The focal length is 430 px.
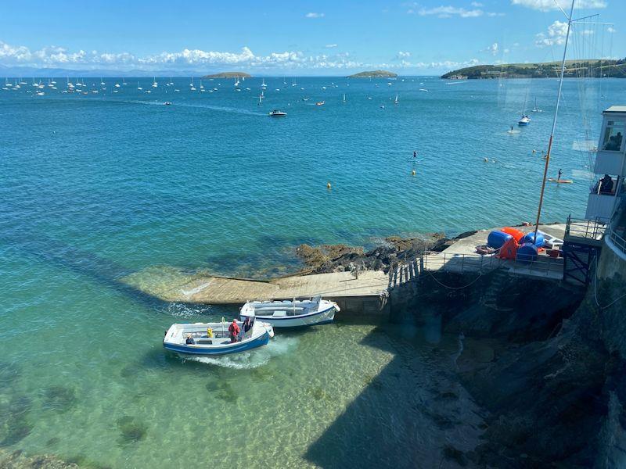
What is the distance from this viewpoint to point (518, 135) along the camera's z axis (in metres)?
78.6

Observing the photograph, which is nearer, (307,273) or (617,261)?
(617,261)

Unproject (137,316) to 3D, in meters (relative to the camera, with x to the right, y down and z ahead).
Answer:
(-10.38, 4.83, 25.20)

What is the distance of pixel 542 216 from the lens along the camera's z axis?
39688 mm

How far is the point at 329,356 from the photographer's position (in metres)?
21.5

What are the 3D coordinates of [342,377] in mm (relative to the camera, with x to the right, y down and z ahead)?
(1368, 6693, 19891)

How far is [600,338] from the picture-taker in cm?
1554

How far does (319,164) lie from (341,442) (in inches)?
1781

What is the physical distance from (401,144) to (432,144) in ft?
17.0

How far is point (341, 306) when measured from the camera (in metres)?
24.3

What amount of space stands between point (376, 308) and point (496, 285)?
642cm

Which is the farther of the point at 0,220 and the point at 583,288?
the point at 0,220

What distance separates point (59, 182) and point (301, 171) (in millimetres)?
28266

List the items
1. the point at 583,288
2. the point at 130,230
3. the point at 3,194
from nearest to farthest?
the point at 583,288 → the point at 130,230 → the point at 3,194

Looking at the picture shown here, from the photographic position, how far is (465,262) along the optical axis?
24281mm

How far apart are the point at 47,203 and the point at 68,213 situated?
4.31 meters

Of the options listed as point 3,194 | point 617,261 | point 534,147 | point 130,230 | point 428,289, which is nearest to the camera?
point 617,261

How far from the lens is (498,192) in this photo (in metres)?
46.1

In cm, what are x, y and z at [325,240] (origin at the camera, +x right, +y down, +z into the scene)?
(99, 48, 3497)

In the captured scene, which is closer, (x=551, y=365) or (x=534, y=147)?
(x=551, y=365)

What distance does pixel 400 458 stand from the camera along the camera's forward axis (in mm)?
15945

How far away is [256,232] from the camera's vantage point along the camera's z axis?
119 feet

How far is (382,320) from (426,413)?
22.9 ft
